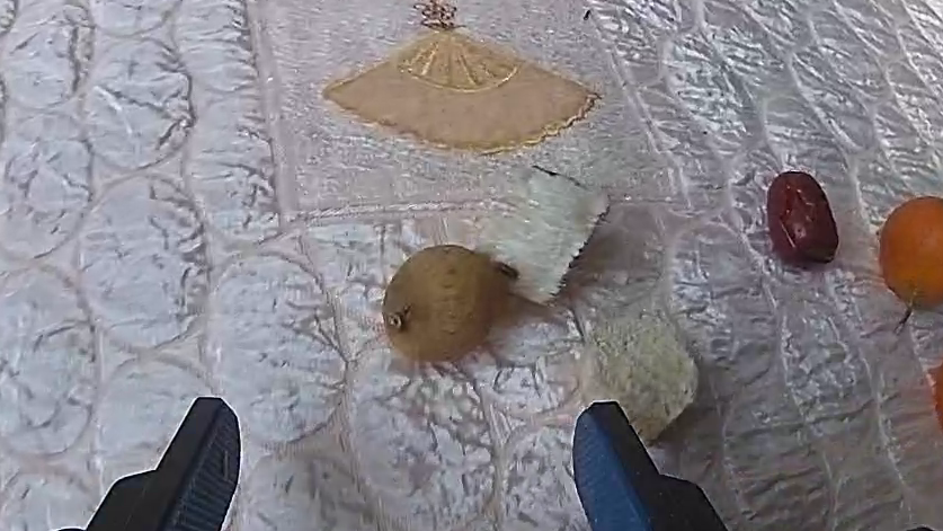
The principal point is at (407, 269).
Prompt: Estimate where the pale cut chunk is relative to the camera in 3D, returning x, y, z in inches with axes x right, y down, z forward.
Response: 1.3, -0.1, 5.7

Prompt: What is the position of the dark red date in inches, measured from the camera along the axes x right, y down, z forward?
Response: 4.3, -0.4, 6.6

